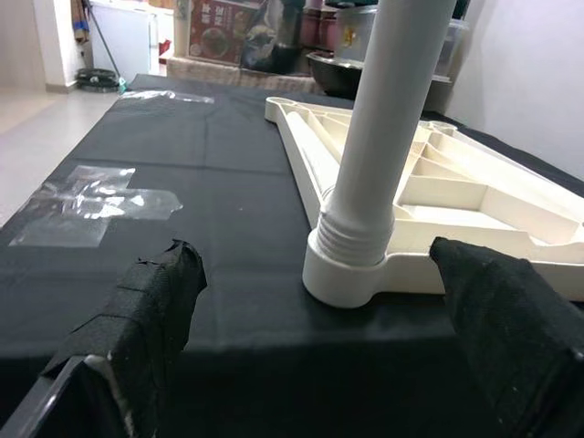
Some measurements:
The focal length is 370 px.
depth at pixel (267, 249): 31.9cm
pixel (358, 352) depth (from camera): 23.8cm
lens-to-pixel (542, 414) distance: 6.2cm
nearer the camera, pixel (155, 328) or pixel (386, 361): pixel (155, 328)
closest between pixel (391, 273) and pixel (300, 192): pixel (391, 273)
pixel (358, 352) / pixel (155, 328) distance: 19.1cm
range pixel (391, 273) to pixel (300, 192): 17.1cm
